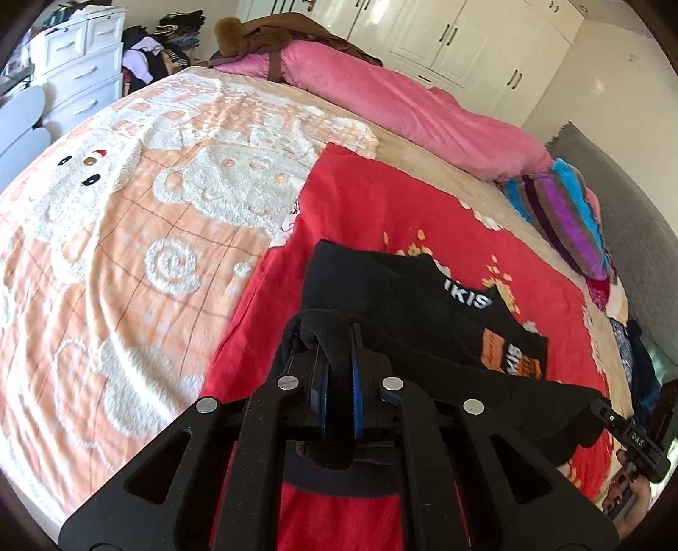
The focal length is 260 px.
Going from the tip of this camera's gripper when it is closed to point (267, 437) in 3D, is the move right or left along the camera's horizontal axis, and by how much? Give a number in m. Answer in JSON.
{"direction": "left", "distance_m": 0.017}

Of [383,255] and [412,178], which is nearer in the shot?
[383,255]

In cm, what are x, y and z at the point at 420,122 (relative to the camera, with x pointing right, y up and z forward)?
(23.5, 42.3, 63.6)

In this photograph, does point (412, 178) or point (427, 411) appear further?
point (412, 178)

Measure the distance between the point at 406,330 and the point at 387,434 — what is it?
181mm

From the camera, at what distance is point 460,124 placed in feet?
2.137

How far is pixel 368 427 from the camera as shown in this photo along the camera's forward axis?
61 mm

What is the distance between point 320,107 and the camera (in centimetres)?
62.4

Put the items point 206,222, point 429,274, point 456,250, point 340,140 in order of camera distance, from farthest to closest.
1. point 340,140
2. point 456,250
3. point 429,274
4. point 206,222

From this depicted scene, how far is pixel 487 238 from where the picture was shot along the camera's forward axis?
0.462m

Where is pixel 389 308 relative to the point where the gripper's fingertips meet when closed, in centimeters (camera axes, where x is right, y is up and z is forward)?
(4.7, 0.0, 10.4)

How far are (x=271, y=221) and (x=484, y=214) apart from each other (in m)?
0.523

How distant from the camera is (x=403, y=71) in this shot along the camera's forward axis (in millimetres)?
1839

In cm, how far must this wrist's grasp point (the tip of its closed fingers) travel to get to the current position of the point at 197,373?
13.6

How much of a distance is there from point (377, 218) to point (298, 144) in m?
0.230

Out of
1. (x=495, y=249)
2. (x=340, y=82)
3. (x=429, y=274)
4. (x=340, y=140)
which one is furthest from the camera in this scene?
(x=340, y=82)

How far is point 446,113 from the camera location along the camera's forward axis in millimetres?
652

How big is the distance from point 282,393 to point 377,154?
576 millimetres

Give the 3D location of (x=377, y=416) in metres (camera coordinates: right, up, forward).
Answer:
(0.011, -0.041, 0.065)

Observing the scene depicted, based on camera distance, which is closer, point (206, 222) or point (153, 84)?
point (206, 222)

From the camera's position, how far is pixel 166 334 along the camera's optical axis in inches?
7.44

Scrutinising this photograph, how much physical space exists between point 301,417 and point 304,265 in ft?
0.706

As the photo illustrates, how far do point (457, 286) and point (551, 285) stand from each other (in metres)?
0.398

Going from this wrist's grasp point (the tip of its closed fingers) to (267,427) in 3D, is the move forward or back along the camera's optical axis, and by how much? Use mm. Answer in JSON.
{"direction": "back", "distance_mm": 74}

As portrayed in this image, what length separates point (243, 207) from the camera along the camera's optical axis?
303 millimetres

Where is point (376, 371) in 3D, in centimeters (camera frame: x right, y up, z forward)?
(1.3, -3.5, 8.4)

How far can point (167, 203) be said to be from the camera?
0.266 meters
